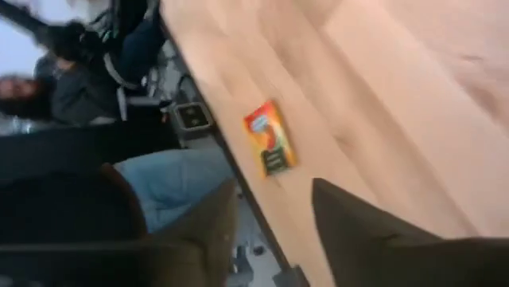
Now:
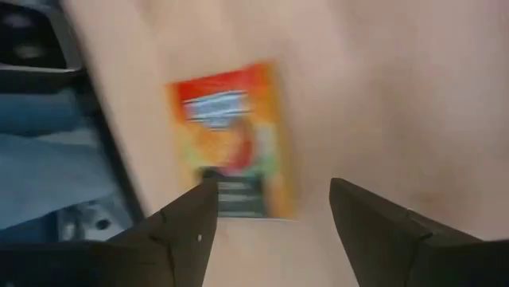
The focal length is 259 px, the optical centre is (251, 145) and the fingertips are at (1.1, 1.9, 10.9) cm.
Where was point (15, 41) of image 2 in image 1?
[190, 119]
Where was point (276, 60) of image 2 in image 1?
[275, 98]
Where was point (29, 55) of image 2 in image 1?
[195, 123]
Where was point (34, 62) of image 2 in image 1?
[196, 125]
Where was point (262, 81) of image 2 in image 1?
[272, 108]
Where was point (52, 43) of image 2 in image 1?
[202, 116]
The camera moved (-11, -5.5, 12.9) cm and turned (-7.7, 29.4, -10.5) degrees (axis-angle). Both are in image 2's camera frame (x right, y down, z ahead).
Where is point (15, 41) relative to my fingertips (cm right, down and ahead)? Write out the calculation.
Same point in image 1: (190, 119)
Lens distortion: small
Corrected for the turn = (190, 119) rotated by (7.7, -29.4, 10.5) degrees = (21, 38)
Parallax in x = 21 − 15 = 6 px, too small to triangulate
Depth ≈ 13.9 cm
Right of the camera = (x − centre x) × depth ÷ focal length = (15 − 251) × 13.9 ÷ 259 = -12.7 cm
Down from the camera = (y − centre y) × depth ÷ focal length = (41 − 145) × 13.9 ÷ 259 = -5.6 cm
Offset = (right, down, depth) − fingertips = (-12.7, -5.6, 13.9) − (1.1, 1.9, 10.9) = (-13.8, -7.5, 3.0) cm
Between the fingers? no
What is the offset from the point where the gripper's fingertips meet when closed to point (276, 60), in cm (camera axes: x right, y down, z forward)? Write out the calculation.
Same point in image 1: (275, 98)
Lens distortion: small
Corrected for the turn = (275, 98) rotated by (7.7, -29.4, 10.5) degrees = (147, 47)
Parallax in x = 147 − 276 = -129 px
Pixels from centre = 147 − 251 = -104 px
Depth = (focal length × move right − pixels from centre × move ahead) ÷ parallax = (259 × (-11) − (-104) × 12.9) ÷ (-129) = (-2849 − (-1341.6)) ÷ (-129) = -1507.4 ÷ (-129) = 11.7 cm
Right of the camera = (x − centre x) × depth ÷ focal length = (276 − 251) × 11.7 ÷ 259 = 1.1 cm
Down from the camera = (y − centre y) × depth ÷ focal length = (60 − 145) × 11.7 ÷ 259 = -3.8 cm
Offset = (right, down, depth) − fingertips = (1.1, -3.8, 11.7) − (1.1, 1.9, 10.9) = (0.0, -5.7, 0.8) cm
Between the fingers? no
